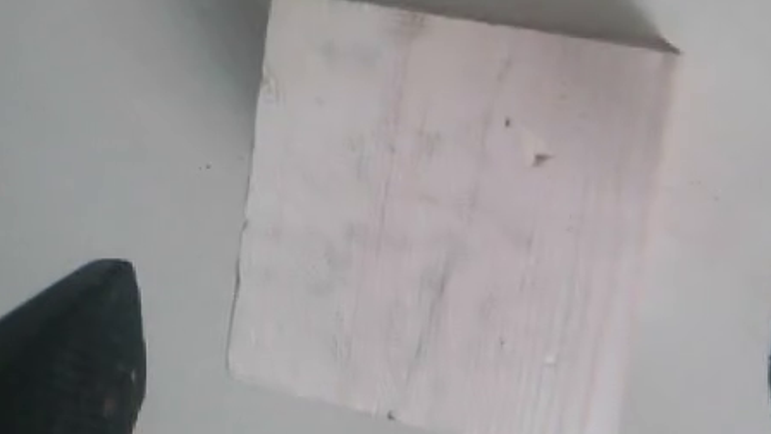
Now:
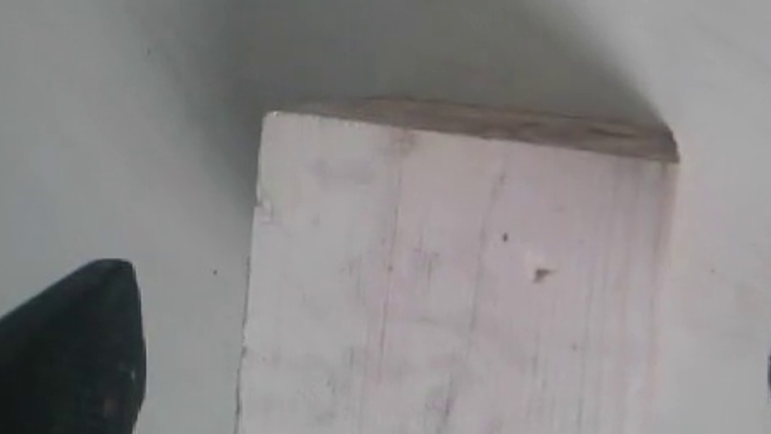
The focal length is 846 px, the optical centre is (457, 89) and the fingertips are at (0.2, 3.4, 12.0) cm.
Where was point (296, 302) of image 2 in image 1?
[300, 177]
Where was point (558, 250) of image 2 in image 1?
[558, 136]
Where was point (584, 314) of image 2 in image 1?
[583, 195]
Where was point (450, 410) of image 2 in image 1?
[445, 286]
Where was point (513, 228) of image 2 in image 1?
[516, 113]
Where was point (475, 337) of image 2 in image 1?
[473, 216]
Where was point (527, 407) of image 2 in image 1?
[520, 284]
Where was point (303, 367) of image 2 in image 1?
[304, 241]
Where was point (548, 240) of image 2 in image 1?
[549, 126]
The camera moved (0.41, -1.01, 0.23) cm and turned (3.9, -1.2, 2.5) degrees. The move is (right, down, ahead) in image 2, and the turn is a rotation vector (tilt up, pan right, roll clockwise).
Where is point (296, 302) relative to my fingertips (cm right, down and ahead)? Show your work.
In image 1: (300, 177)
Lens distortion: small
With the camera's turn undone = (300, 177) rotated by (-3.9, 1.2, -2.5) degrees = (322, 242)
Disparity in y = 242 - 302 = -60 px
Pixels from centre = 242 - 89 = 153 px
Depth = (focal length * move down - pixels from centre * move ahead) / disparity = (846 * (-1.01) - 153 * 0.23) / (-60) = (-854.46 - 35.19) / (-60) = -889.65 / (-60) = 14.8 cm
Right of the camera = (x - centre x) * depth / focal length = (296 - 457) * 14.8 / 846 = -2.8 cm
Down from the camera = (y - centre y) * depth / focal length = (302 - 89) * 14.8 / 846 = 3.7 cm
Offset = (right, down, depth) - fingertips = (-2.8, 3.7, 14.8) - (0.2, 3.4, 12.0) = (-3.0, 0.3, 2.8) cm
Between the fingers? no
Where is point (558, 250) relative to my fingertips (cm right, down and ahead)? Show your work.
In image 1: (558, 136)
Lens distortion: small
With the camera's turn undone = (558, 136) rotated by (-3.9, 1.2, -2.5) degrees = (580, 189)
Disparity in y = 189 - 250 = -61 px
Pixels from centre = 189 - 89 = 100 px
Depth = (focal length * move down - pixels from centre * move ahead) / disparity = (846 * (-1.01) - 100 * 0.23) / (-61) = (-854.46 - 23) / (-61) = -877.46 / (-61) = 14.4 cm
Right of the camera = (x - centre x) * depth / focal length = (558 - 457) * 14.4 / 846 = 1.7 cm
Down from the camera = (y - centre y) * depth / focal length = (250 - 89) * 14.4 / 846 = 2.7 cm
Offset = (right, down, depth) - fingertips = (1.7, 2.7, 14.4) - (0.2, 3.4, 12.0) = (1.5, -0.7, 2.4) cm
Between the fingers? no
